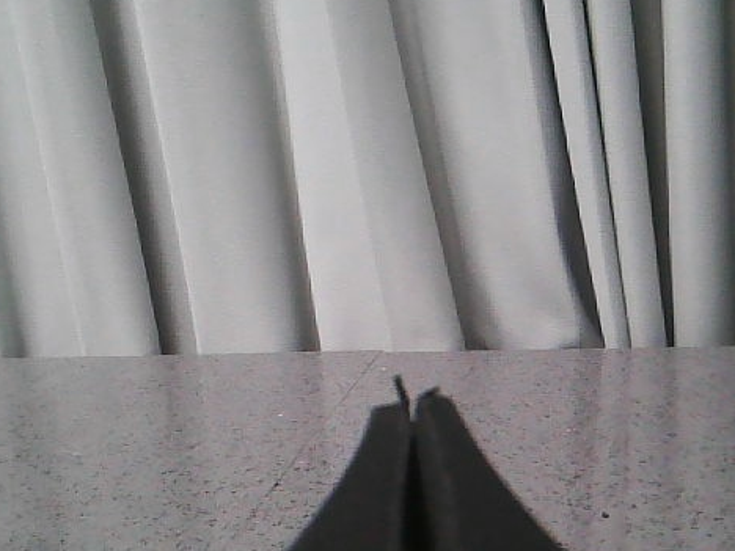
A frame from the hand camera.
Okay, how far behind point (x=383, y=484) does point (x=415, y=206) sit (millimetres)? Behind point (x=383, y=484), at a greater camera distance, sits point (x=415, y=206), by 566 millimeters.
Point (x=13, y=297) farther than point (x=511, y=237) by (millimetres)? Point (x=13, y=297) is more remote from the camera than point (x=511, y=237) by 152 millimeters.
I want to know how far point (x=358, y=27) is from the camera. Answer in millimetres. In this image, the depth of point (x=358, y=27) is roughly 620 millimeters.
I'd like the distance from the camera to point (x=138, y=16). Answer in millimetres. Looking through the camera, point (x=138, y=16) is about 665 millimeters away.
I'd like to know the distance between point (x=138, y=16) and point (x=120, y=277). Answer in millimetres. distance from point (x=138, y=16) to point (x=120, y=277) is roughly 237 millimeters
